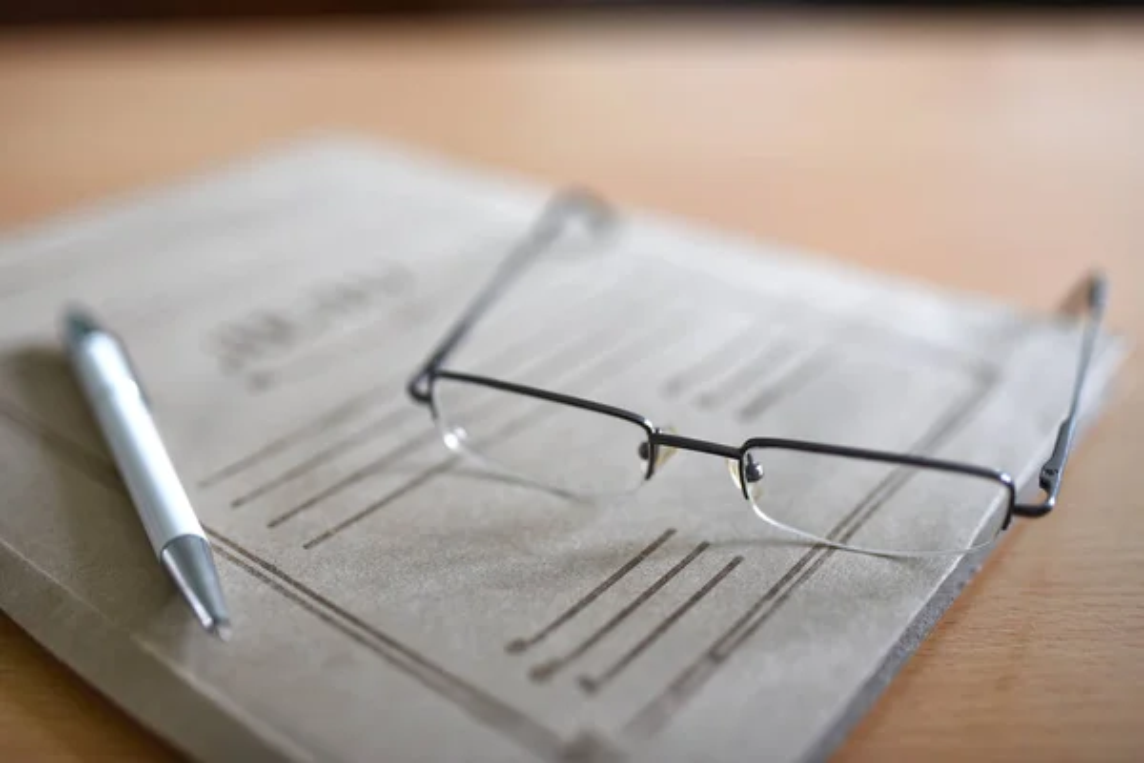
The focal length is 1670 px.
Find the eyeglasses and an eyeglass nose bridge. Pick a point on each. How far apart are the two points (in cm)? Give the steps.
Eyeglasses: pixel (757, 462), depth ≈ 33.5 cm
Eyeglass nose bridge: pixel (731, 454), depth ≈ 33.3 cm
Difference across the image ≈ 0.6 cm
Depth difference = 33.5 − 33.3 = 0.2 cm
Distance = √(difference across the image² + depth difference²) = √(0.6² + 0.2²) = 0.6 cm
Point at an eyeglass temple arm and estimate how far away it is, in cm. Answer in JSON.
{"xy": [1074, 403], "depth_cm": 36.3}
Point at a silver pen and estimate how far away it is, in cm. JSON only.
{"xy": [147, 466], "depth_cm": 33.5}
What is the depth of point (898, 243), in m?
0.48
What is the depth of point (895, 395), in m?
0.38
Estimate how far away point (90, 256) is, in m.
0.46
